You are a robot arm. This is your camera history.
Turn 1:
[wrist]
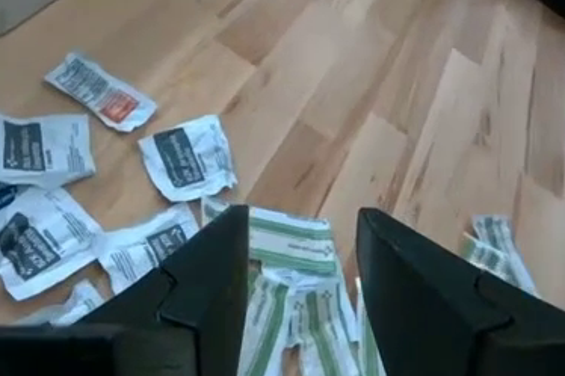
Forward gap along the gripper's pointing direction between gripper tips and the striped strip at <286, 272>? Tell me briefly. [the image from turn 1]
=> That'd be 0.139 metres.
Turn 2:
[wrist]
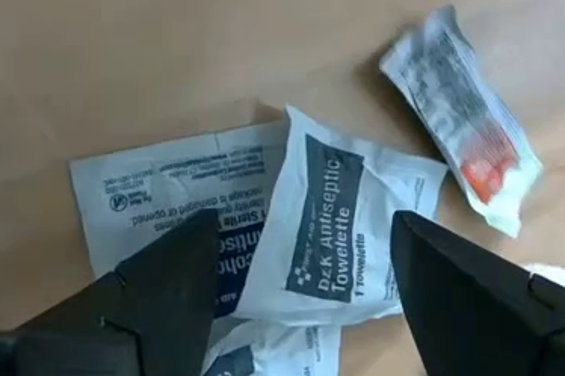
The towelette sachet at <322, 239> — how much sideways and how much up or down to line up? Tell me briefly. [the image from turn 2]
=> 0.004 metres right and 0.003 metres down, roughly.
